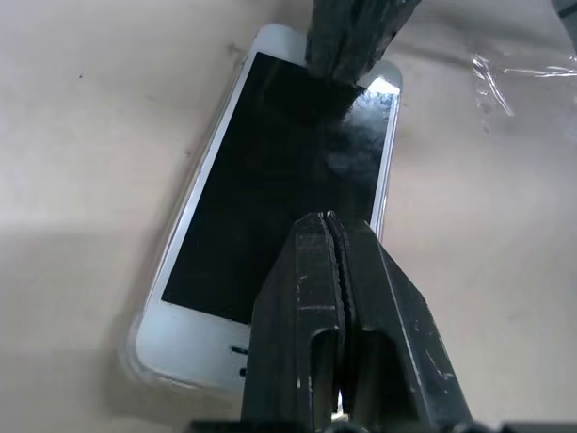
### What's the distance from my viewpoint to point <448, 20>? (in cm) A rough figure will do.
17 cm

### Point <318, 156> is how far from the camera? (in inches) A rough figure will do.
5 in

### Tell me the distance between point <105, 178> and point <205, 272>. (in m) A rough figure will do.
0.04 m

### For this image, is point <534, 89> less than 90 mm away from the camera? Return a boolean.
False

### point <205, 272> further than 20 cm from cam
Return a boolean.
False

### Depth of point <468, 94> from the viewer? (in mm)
147 mm

